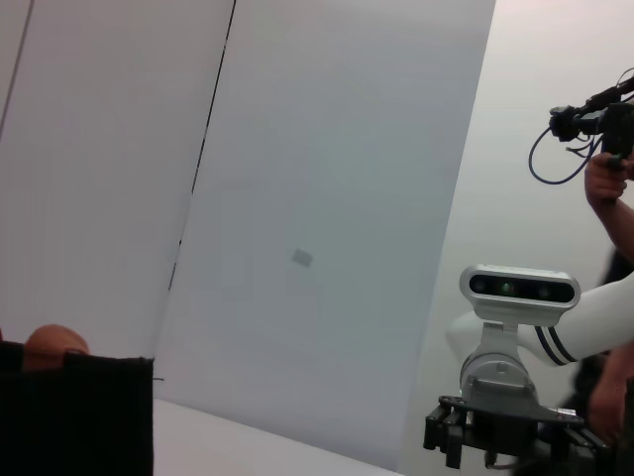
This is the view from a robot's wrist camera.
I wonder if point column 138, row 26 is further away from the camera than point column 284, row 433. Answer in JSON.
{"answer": false}
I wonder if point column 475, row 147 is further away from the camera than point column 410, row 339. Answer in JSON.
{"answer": true}
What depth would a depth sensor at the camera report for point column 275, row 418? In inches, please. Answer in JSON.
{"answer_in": 36.3}
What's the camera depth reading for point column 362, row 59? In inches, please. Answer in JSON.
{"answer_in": 37.2}
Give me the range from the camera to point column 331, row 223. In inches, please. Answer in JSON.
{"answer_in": 36.7}
